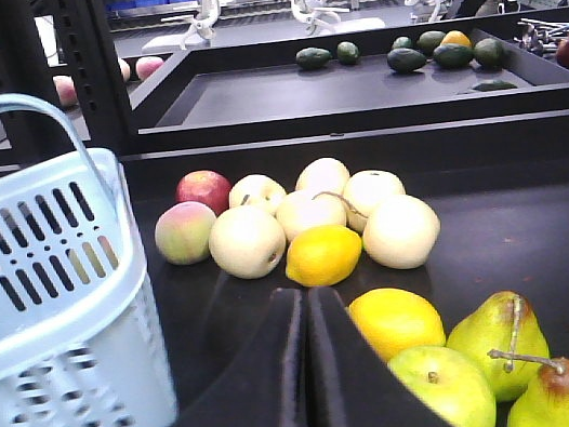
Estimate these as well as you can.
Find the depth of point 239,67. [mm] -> 1570 millimetres
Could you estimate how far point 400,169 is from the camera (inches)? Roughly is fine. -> 32 inches
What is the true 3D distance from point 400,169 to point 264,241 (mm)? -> 311 millimetres
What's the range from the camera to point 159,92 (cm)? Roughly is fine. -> 122 centimetres
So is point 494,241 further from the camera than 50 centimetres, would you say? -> yes
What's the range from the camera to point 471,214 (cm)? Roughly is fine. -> 68 centimetres
